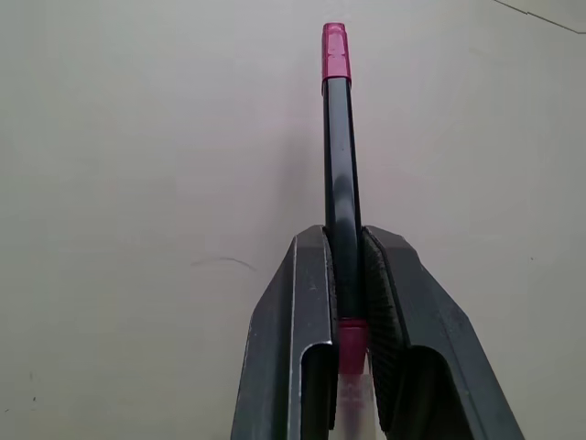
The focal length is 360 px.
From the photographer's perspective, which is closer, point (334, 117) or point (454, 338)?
point (454, 338)

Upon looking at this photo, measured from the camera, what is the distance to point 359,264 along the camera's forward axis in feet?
0.287

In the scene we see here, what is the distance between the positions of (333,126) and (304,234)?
3.8 cm

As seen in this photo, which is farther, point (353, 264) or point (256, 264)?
point (256, 264)

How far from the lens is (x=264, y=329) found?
0.206 ft

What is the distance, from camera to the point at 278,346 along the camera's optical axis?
0.060m

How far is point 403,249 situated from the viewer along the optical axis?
0.075 meters

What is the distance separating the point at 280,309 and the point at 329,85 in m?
0.075

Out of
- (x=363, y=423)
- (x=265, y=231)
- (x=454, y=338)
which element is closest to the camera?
(x=454, y=338)

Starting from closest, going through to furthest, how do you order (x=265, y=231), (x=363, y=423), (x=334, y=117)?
(x=363, y=423) → (x=334, y=117) → (x=265, y=231)

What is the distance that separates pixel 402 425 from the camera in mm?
66

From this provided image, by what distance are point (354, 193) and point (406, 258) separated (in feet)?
0.087

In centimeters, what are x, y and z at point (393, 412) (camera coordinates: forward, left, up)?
(6.7, -2.0, -3.6)

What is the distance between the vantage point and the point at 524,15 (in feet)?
0.752

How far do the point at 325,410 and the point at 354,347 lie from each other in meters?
0.020

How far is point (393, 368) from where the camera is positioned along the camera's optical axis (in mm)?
63

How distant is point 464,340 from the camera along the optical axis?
0.198 feet

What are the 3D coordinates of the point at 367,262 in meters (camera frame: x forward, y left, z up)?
(0.085, -0.019, -0.010)

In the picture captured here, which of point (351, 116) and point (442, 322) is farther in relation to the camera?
point (351, 116)

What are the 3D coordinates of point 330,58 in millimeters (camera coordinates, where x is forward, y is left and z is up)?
(117, -14, 52)

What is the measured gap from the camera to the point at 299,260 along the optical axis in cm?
7.2

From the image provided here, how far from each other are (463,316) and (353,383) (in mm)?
31

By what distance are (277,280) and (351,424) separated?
38mm
